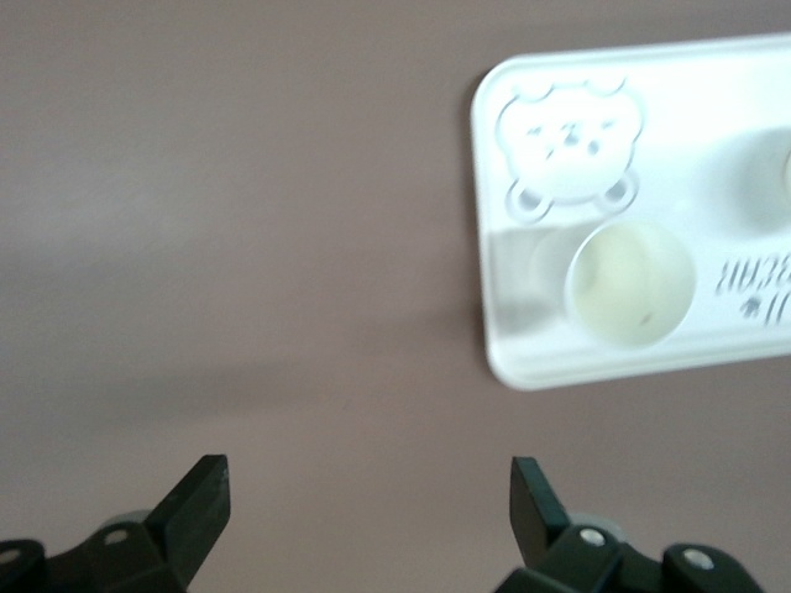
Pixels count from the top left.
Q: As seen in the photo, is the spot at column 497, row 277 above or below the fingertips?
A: Above
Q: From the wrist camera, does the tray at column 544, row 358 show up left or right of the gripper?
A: Right
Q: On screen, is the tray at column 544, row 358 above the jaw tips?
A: Yes
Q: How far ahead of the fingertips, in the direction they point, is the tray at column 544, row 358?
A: 18.6 cm
